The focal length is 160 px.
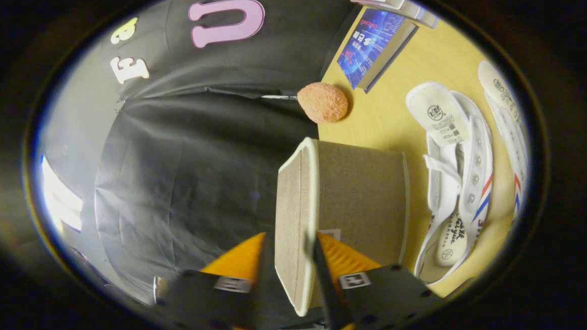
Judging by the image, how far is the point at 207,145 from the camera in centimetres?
66.2

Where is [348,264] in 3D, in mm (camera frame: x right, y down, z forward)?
(35, 71, 81)

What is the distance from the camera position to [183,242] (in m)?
0.499

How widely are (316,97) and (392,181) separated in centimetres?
32.3

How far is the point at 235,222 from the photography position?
1.912 feet

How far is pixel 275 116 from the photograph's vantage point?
2.456 feet

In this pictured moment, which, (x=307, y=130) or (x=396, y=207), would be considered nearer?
(x=396, y=207)

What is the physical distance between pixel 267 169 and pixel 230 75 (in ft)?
1.814

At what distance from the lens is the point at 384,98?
0.878ft

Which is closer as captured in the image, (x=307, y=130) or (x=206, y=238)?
(x=206, y=238)

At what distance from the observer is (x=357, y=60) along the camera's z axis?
0.285m

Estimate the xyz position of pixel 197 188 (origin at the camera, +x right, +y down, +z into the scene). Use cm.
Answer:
(-39.9, 10.9, 59.6)

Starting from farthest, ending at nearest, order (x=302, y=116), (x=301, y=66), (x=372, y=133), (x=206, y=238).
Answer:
(x=302, y=116)
(x=301, y=66)
(x=206, y=238)
(x=372, y=133)

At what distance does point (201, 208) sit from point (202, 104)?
1.925ft

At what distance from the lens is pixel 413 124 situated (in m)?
0.207

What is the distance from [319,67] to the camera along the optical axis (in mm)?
603

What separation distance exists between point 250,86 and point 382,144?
70.7 centimetres

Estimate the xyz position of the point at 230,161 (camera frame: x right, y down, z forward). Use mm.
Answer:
(-262, -19, 656)

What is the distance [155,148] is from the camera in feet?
2.009

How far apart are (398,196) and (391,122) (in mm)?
162

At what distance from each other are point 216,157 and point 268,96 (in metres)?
0.449

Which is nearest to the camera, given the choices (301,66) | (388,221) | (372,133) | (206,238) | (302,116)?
(388,221)

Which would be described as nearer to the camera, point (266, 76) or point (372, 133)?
point (372, 133)
